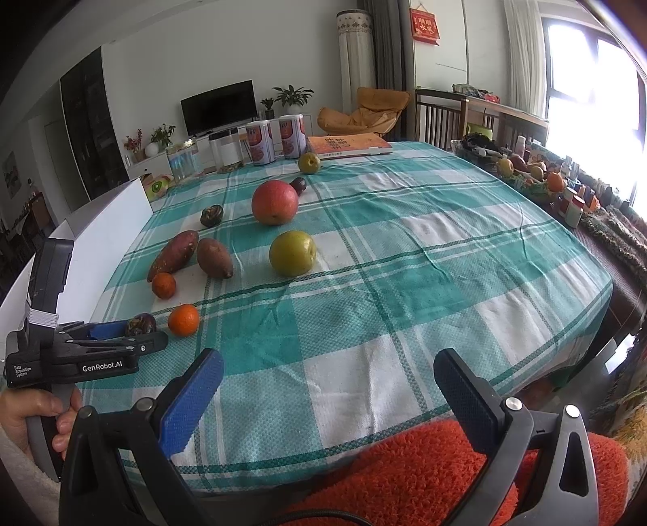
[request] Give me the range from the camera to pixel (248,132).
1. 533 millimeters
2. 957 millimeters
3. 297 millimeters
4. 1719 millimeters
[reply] 1. 533 millimeters
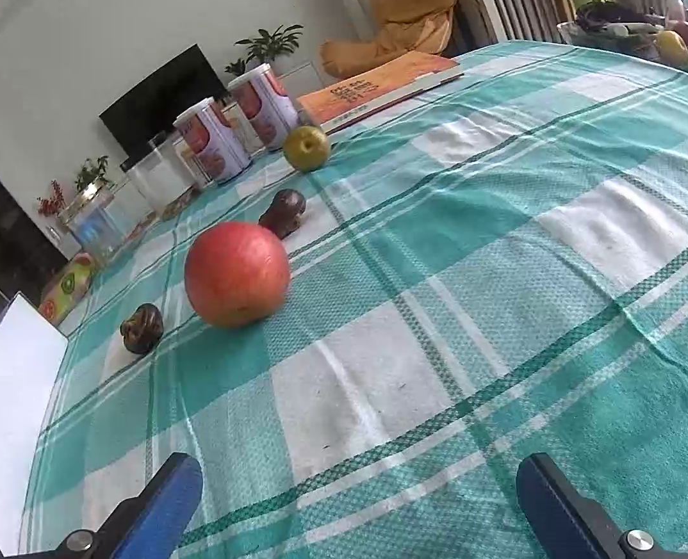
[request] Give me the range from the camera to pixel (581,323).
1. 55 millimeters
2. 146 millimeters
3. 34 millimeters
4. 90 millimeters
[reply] 2. 146 millimeters
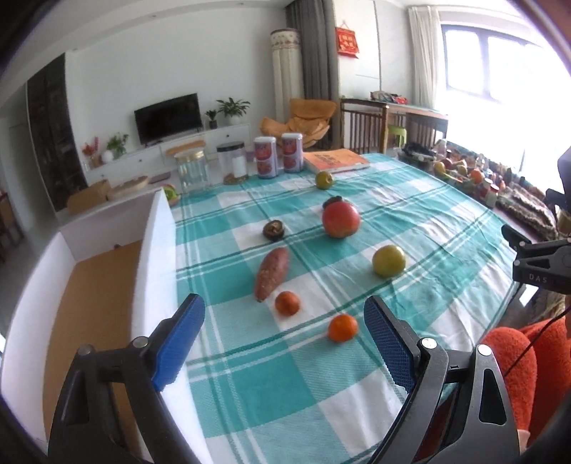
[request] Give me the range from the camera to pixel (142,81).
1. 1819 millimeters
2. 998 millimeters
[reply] 1. 1819 millimeters
